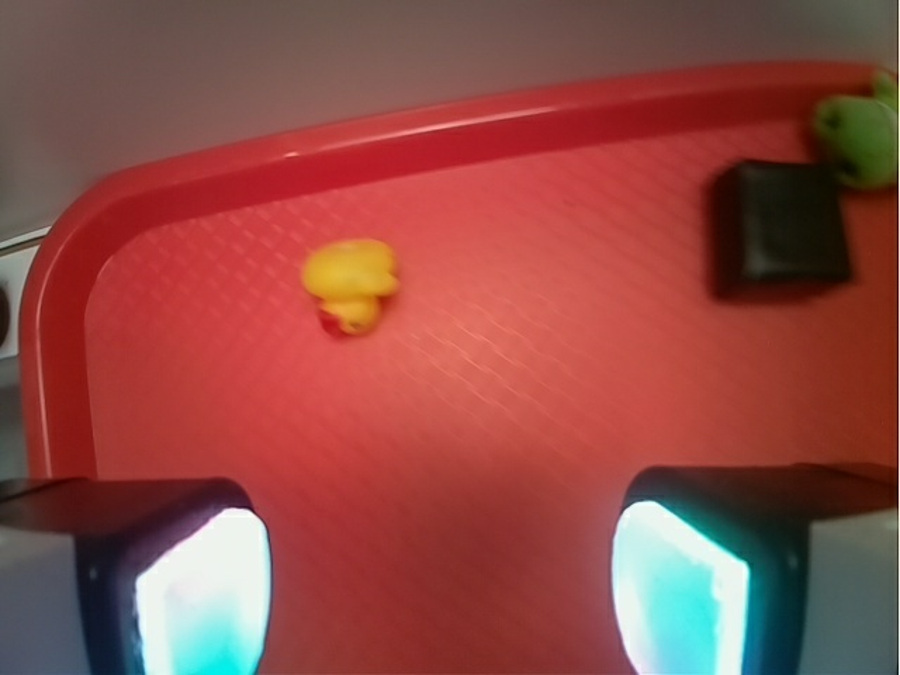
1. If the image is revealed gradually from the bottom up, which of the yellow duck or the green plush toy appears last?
the green plush toy
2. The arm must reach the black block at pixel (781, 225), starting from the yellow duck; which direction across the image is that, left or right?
right
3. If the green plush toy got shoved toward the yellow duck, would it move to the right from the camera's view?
no
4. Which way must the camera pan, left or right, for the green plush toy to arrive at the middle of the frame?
right
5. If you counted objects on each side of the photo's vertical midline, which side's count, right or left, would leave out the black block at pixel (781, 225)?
left
